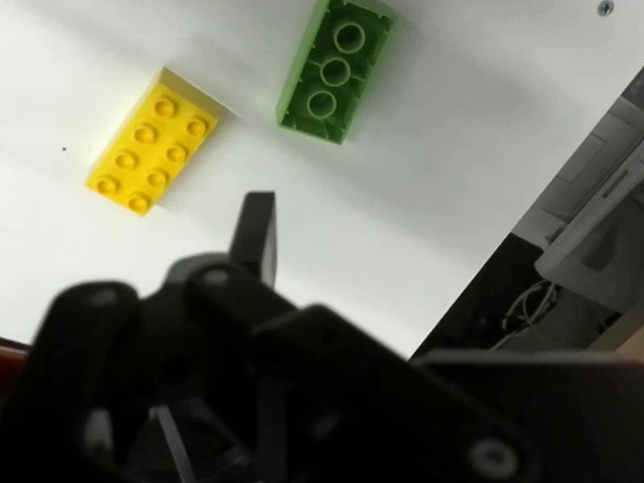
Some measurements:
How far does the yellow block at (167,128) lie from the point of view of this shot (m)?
0.282 meters
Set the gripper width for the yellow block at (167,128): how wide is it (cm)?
3.2 centimeters
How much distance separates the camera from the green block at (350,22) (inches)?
10.3 inches
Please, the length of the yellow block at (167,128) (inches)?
2.6 inches
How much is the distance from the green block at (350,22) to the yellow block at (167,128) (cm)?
9.4 centimeters
